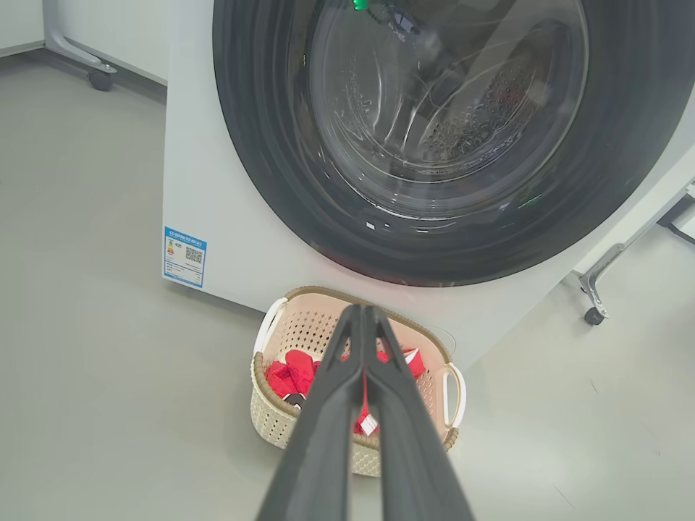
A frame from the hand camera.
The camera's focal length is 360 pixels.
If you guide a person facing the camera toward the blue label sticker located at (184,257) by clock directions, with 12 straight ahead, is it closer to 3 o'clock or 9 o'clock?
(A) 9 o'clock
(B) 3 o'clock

B

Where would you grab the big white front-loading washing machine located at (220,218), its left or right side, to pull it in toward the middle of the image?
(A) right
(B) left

A

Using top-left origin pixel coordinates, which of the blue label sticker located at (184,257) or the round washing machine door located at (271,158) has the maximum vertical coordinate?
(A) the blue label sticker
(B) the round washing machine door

A

